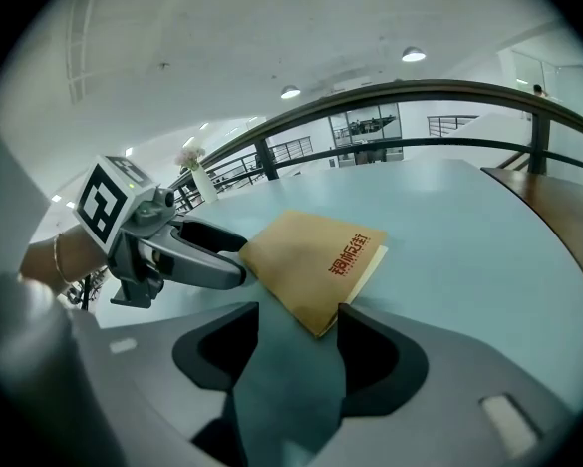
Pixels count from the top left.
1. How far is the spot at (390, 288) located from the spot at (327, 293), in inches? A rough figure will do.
roughly 2 in
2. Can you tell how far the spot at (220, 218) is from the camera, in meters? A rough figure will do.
roughly 0.46 m
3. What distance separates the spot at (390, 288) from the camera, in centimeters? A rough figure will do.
roughly 11 cm
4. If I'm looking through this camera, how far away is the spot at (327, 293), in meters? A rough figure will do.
roughly 0.13 m
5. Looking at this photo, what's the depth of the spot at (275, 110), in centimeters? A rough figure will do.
roughly 485 cm
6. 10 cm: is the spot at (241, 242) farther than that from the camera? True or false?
true
